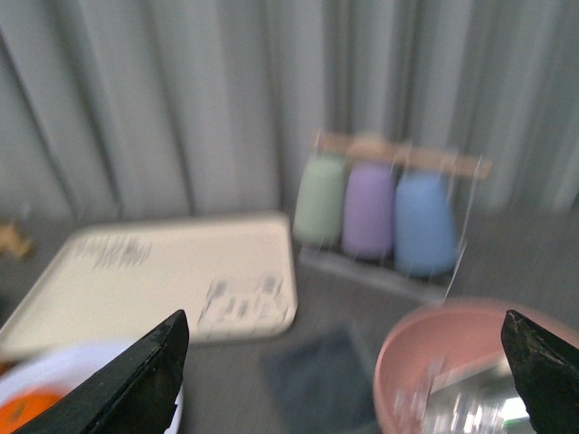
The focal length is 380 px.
Quick question: the pink bowl at (460,330) or the plate at (62,368), which is farther from the gripper's fingertips?
the plate
right or left: to end up in the horizontal centre of the frame, which way does the orange at (26,405) move?
right
Would the gripper's fingertips be past the orange at (26,405) after a 30 cm push forward? (yes/no)
yes
vertically in the picture, does the orange at (26,405) go down or up to reach the pink bowl at (460,330)?
up
